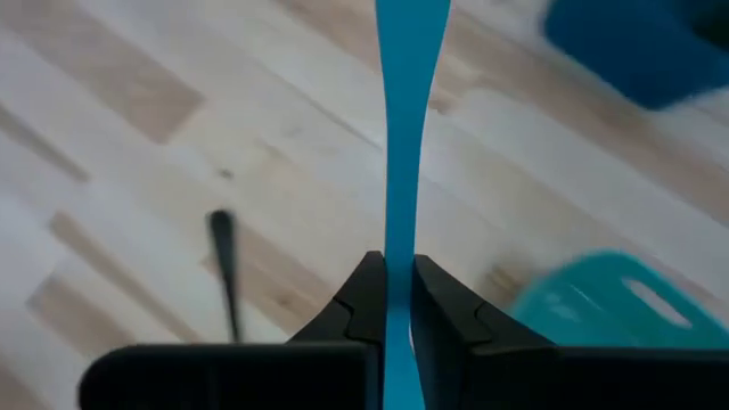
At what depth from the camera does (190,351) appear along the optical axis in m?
0.036

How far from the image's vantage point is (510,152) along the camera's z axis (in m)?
0.252

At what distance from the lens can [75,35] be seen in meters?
0.273

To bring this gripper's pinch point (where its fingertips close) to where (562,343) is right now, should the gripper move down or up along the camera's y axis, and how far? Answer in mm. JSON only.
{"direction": "down", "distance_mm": 63}

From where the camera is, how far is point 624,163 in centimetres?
24.9

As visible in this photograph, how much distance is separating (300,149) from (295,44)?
8.1 centimetres

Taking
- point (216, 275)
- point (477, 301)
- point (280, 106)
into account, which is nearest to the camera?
point (477, 301)

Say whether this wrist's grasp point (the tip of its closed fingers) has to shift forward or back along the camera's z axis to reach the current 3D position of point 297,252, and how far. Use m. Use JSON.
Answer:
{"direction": "forward", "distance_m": 0.131}

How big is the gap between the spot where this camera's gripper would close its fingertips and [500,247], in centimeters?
15.2

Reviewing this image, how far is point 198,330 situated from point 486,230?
0.636 ft

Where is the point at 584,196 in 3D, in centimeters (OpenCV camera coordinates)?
(14.6, -0.8, 24.5)

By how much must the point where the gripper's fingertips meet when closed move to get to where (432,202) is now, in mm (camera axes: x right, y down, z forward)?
(34, -22, 137)

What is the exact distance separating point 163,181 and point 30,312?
0.115 meters

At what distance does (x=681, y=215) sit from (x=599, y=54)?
0.393 ft

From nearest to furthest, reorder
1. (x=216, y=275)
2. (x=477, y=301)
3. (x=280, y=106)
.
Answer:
(x=477, y=301), (x=216, y=275), (x=280, y=106)

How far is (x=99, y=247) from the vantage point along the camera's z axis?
242 mm

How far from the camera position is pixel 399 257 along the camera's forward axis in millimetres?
97

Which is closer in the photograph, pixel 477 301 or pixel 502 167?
pixel 477 301

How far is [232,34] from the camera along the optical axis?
27.2cm

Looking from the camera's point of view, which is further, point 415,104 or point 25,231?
point 25,231

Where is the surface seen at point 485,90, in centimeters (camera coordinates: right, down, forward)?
(8.5, -8.3, 26.1)

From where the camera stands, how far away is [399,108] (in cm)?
9.3

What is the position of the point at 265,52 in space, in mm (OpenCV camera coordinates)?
(-72, -112, 269)

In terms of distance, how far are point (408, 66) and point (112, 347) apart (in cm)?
25.0

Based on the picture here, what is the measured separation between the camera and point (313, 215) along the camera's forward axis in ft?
0.804

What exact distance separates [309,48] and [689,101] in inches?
10.66
